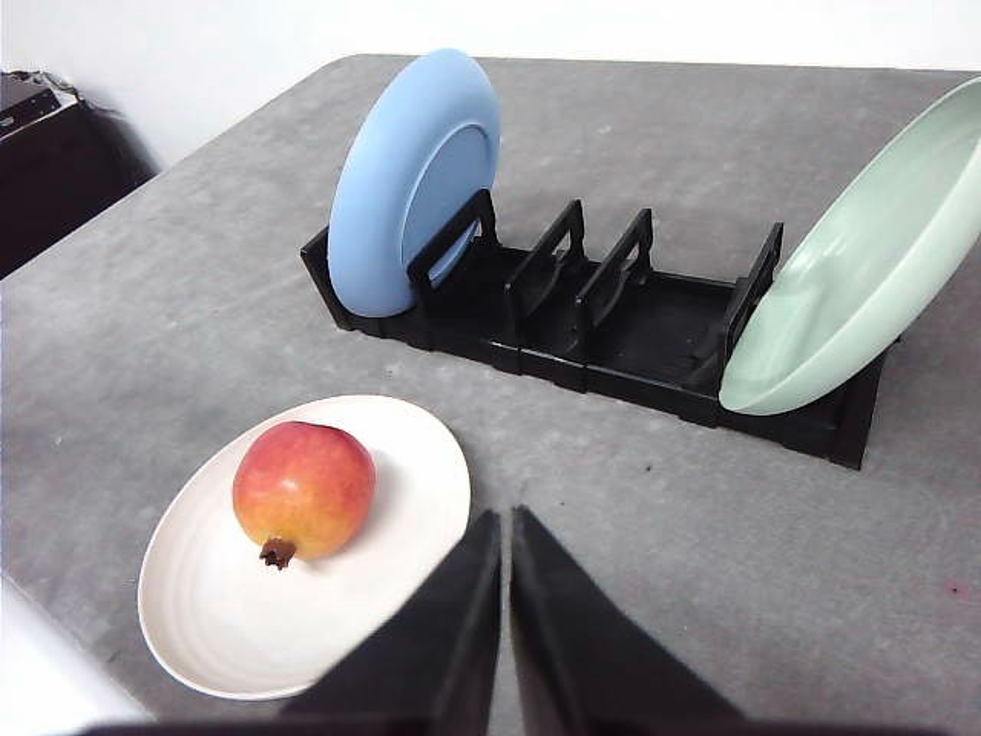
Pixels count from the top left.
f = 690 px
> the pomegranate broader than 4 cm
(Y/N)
Y
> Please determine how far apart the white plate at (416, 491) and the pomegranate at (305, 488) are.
~7.8 cm
